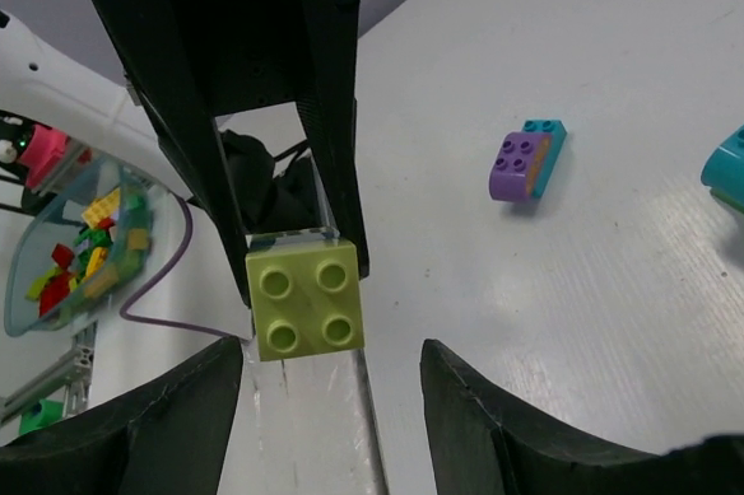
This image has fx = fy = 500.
Q: Suppose the yellow-green brick seen at (x=305, y=284) leans over sideways onto the small teal brick seen at (x=554, y=127). Which side of the yellow-green brick seen at (x=305, y=284) should be propped, left or right, camera's view?
A: Right
Q: Turn the photo upside down with a half-turn. Is the teal lego seen at (x=724, y=172) then to the right or left of the purple brick seen at (x=520, y=160)?
A: Left
Q: Suppose the lens is sharp at the distance of the yellow-green brick seen at (x=305, y=284). Is the small teal brick seen at (x=554, y=127) blurry from being in front of the focus or behind the focus?
A: Behind the focus
Q: From the camera's view, which way, left or right, would the gripper need to slide to meet the teal lego seen at (x=724, y=172)?
A: Right
Q: A hand reaching in from which edge of the photo is more likely to knock the small teal brick seen at (x=554, y=127), right or left?
A: Right
Q: Suppose someone stood far beyond both objects, looking straight back toward the camera. Which would be farther from them, the teal lego seen at (x=724, y=172) or the yellow-green brick seen at (x=305, y=284)?
A: The yellow-green brick
